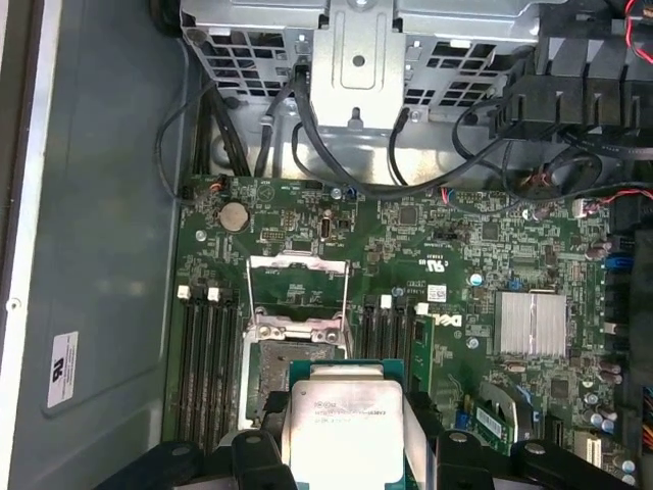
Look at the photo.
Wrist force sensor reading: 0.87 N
Operator: The point located at (322, 264) is how far from the camera, in cm? Format: JSON
Robot: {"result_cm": 23.8}
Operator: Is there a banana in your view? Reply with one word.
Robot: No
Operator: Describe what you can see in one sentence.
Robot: A black gripper holds a processor above a green Dell circuit board inside a metal case, with memory slots, a finned heat sink and several cables around it.
Operator: Is the gap between the camera and the green circuit board located at (438, 236) smaller than 62 centimeters? Format: JSON
Robot: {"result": true}
Operator: What's the range from the camera to the spot at (543, 144), in cm? Format: JSON
Robot: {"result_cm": 27.1}
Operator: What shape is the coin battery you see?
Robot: It is round and flat, like a coin.
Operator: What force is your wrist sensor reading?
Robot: My wrist force sensor reads 0.87 N.
